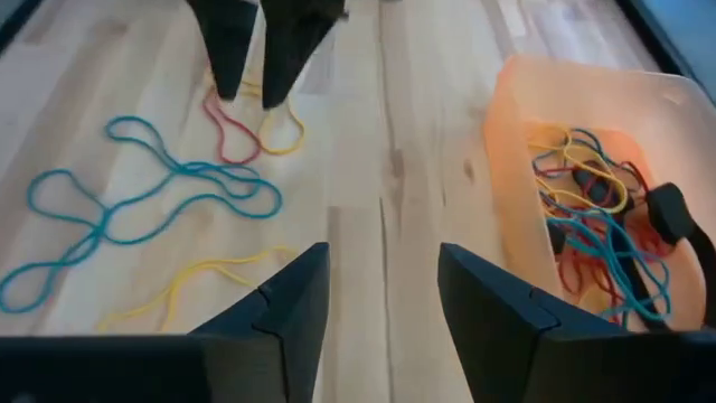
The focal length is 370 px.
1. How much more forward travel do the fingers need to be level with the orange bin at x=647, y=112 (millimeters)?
272 mm or so.
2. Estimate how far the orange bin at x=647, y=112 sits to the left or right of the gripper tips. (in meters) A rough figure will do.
From here, 0.28 m to the right.
